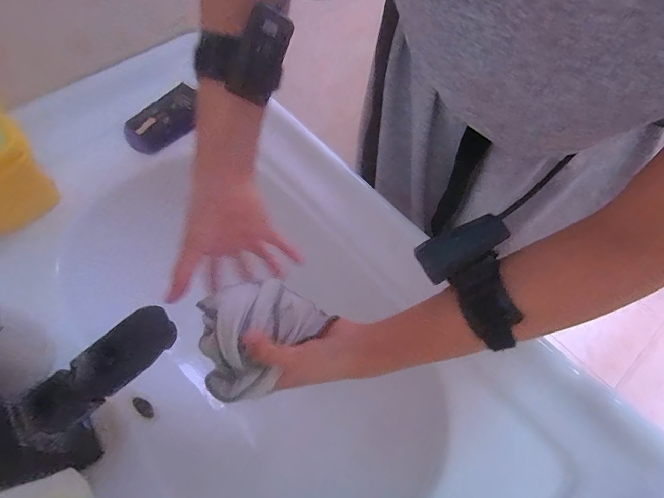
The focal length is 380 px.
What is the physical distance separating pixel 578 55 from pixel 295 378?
0.976ft

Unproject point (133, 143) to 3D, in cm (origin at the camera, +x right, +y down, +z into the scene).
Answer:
(-27.0, -14.6, 55.4)

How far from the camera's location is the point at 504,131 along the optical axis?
0.799ft

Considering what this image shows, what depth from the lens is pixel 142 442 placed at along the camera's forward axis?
0.403m

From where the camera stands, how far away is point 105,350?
0.308 m

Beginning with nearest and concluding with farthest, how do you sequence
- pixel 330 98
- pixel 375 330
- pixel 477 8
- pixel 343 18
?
pixel 477 8 → pixel 375 330 → pixel 343 18 → pixel 330 98

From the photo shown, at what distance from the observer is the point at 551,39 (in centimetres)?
16.5

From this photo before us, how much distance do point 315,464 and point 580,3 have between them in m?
0.413

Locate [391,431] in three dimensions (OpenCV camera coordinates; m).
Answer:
(0.063, 0.186, 0.384)

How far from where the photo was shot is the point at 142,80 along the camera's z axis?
0.582 metres

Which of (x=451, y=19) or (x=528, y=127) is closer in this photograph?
(x=451, y=19)

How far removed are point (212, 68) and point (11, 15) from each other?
342mm

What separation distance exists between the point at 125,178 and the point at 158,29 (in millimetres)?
220

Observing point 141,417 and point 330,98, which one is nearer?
point 141,417

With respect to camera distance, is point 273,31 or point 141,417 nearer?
point 273,31

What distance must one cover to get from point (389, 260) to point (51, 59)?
0.516 metres

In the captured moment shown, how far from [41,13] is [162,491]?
0.562 meters

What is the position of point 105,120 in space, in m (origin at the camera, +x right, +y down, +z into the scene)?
(-0.316, -0.181, 0.568)

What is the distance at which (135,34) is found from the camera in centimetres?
55.9

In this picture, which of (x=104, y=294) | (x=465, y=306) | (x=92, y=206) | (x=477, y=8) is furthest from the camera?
(x=92, y=206)

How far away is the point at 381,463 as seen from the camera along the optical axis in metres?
0.367

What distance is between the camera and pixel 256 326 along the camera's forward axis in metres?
0.328

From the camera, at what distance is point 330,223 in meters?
0.441
